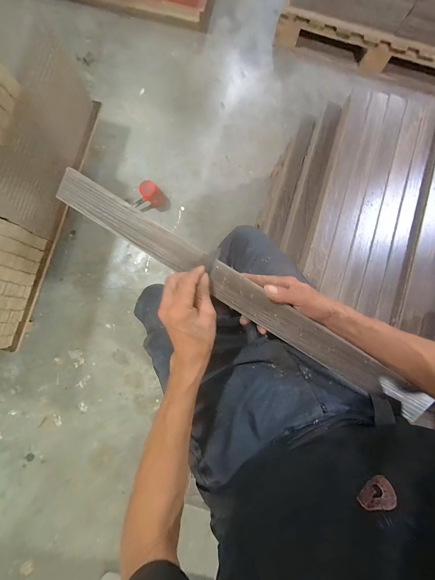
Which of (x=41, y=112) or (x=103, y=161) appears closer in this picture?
(x=41, y=112)

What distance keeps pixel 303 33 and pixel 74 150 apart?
1.45 metres

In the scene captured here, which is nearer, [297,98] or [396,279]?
[396,279]

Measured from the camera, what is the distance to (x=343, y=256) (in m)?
0.62

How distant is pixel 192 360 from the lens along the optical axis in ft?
1.03

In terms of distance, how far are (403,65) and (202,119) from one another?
1321 mm

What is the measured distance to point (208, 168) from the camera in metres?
1.25

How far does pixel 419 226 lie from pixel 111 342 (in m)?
1.24

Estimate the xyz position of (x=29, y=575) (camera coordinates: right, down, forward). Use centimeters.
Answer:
(-86.6, 131.7, 109.3)

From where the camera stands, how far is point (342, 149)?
655mm

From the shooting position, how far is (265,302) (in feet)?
1.18

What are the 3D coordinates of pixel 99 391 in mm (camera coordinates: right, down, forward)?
(-555, 476, 1110)

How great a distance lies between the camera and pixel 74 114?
3.268ft

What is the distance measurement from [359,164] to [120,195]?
1058 mm

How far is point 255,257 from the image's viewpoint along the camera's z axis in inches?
19.88

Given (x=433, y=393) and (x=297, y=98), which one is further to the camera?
(x=297, y=98)

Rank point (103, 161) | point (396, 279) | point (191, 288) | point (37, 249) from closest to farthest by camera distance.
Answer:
point (191, 288), point (396, 279), point (37, 249), point (103, 161)

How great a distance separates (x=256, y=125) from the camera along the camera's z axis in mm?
1349

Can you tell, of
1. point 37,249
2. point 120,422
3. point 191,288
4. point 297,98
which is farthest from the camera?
point 297,98

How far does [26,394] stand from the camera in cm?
110.4

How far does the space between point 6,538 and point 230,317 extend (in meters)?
1.57

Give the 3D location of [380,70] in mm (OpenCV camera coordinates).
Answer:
(1000, -1349, 1456)

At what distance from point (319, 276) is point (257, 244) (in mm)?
213
